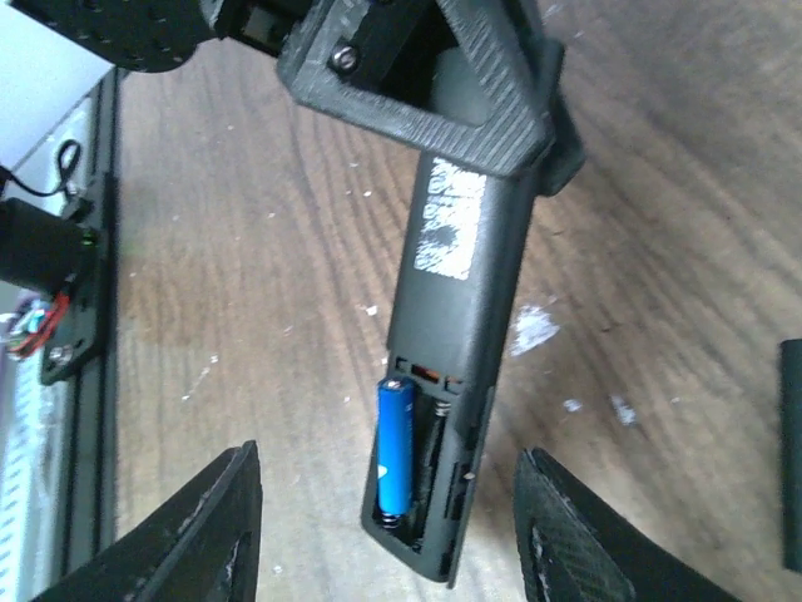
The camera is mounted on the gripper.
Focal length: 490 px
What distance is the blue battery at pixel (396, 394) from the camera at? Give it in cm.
13.9 centimetres.
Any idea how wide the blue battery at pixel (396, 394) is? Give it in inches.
0.4 inches.
